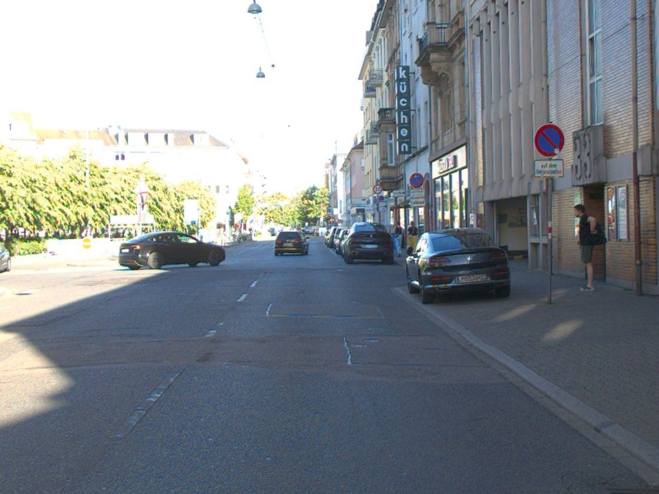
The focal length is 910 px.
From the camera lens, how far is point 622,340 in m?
11.7

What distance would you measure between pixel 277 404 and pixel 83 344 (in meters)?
5.54

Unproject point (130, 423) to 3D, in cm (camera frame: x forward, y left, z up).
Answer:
(715, 156, -133)

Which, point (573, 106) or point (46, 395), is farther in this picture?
point (573, 106)

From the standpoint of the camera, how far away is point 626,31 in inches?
711

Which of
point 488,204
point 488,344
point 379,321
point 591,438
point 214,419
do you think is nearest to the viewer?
point 591,438

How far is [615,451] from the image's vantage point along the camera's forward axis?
6.68 metres

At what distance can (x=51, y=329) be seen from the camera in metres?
15.2

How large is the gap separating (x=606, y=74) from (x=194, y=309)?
390 inches

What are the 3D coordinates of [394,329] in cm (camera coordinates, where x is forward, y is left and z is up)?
(1434, -102, -125)

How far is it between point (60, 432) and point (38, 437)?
6.5 inches

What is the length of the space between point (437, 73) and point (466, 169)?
15.3ft

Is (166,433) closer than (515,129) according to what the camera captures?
Yes

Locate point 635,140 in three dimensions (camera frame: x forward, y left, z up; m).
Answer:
(17.25, -5.83, 1.94)

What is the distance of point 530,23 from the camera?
25.8 metres

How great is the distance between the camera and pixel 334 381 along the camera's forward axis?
9.31 meters

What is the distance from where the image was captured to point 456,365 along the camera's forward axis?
10.6 metres

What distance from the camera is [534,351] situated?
11.4 meters

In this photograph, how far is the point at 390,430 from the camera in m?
7.22

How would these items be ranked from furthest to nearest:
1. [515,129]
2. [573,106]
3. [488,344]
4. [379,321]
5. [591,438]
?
[515,129] → [573,106] → [379,321] → [488,344] → [591,438]

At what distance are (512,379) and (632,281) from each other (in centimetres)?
938

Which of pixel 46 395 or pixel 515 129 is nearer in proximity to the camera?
pixel 46 395

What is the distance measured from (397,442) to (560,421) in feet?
5.17
